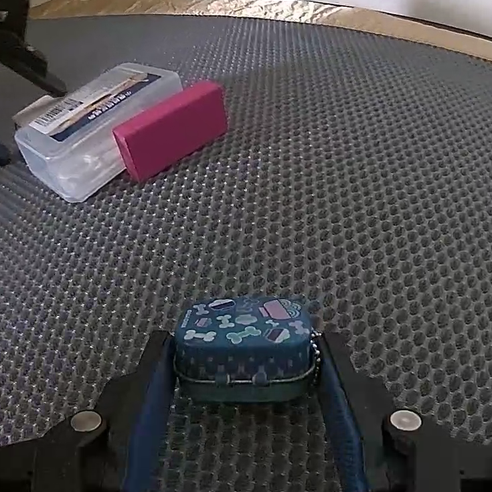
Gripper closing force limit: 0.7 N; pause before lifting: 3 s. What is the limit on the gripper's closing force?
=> The closing force limit is 0.7 N.
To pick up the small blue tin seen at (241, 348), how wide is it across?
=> It's about 3.9 centimetres across.
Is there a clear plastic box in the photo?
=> Yes
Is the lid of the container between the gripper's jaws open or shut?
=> Shut
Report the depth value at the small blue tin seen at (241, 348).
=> About 10.2 centimetres from the camera.
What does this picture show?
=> A gripper holds a small blue tin decorated with bones over a dark honeycomb-textured surface, with a pink block and a clear plastic box further back.
